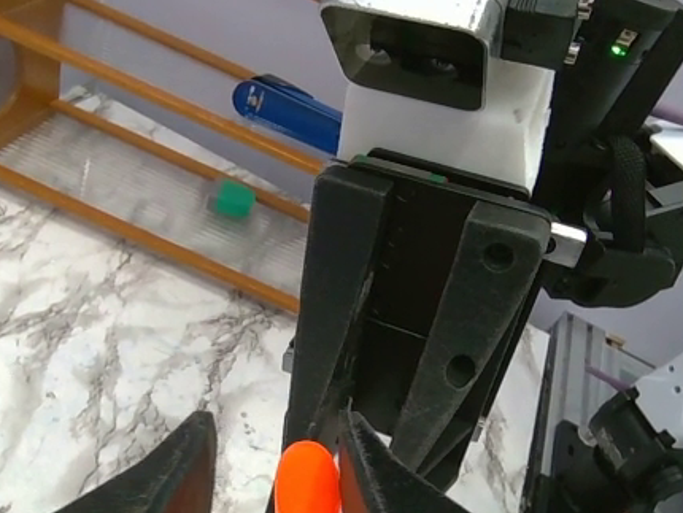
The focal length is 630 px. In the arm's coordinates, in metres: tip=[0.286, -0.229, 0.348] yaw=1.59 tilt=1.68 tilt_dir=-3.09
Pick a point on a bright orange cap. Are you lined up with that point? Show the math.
Bright orange cap: at (308, 502)
Where the gripper would land if it went straight down: below the picture
Offset right in the picture ~ 0.010 m
Offset up in the picture ~ -0.014 m (as if seen from straight overhead; perspective puts the point's pixel above the landing spot)
Picture right, in the arm's axes = (cos(yaw), sin(yaw)) = (cos(1.59), sin(1.59)) = (-0.019, 1.000)
Picture up, in the arm's axes = (-sin(yaw), cos(yaw)) = (-1.000, -0.019)
Move = offset right * picture right + offset up * picture up = 0.010 * (-0.019, 1.000) + (-0.014) * (-1.000, -0.019) = (0.014, 0.010) m
Goal = tip + move = (0.286, -0.229) + (0.014, 0.010) = (0.300, -0.219) m
Distance to move = sqrt(0.014**2 + 0.010**2) = 0.017 m
Lined up (within 0.02 m)? 0.017 < 0.02, so yes
